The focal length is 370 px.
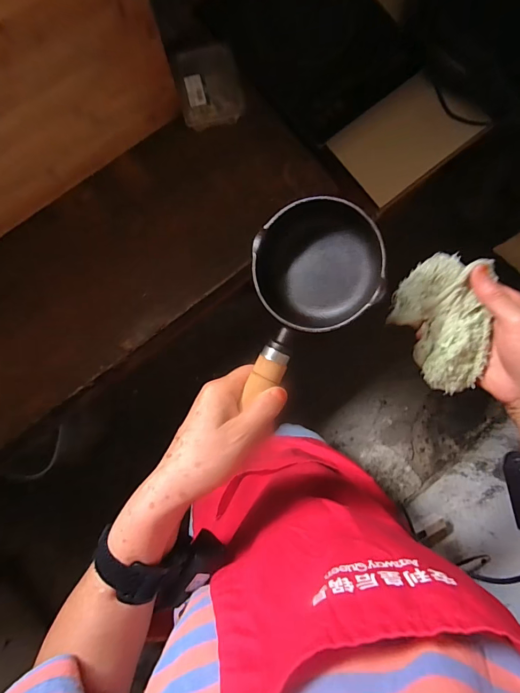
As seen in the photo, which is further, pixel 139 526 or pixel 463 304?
pixel 463 304

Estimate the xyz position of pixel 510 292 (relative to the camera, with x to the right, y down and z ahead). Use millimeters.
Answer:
(227, -49, 335)

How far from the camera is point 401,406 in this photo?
140.5 cm

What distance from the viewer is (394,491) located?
136.7 centimetres

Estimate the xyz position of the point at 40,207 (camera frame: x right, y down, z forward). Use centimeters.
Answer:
(-39.1, -24.8, 65.9)

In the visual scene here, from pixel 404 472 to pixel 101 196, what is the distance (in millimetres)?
1311

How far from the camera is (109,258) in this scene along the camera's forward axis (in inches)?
26.72

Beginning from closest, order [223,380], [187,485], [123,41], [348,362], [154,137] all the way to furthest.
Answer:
1. [187,485]
2. [223,380]
3. [123,41]
4. [154,137]
5. [348,362]

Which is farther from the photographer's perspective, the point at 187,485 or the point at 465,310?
the point at 465,310

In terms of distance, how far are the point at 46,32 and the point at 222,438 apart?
22.19 inches

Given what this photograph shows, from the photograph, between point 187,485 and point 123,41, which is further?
point 123,41

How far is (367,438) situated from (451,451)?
343mm

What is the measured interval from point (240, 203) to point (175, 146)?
5.81 inches

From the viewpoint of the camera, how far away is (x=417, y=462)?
1.39 m

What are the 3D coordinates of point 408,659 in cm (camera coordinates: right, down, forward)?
(8.3, 17.4, 20.6)

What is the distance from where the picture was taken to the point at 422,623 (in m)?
0.20

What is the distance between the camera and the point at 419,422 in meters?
1.41

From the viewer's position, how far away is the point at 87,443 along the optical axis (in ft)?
4.11

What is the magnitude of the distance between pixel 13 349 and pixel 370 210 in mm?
717

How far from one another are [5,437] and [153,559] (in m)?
0.49

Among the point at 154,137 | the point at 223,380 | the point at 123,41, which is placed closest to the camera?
the point at 223,380

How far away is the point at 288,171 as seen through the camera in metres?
0.68

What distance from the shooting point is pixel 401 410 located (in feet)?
4.61
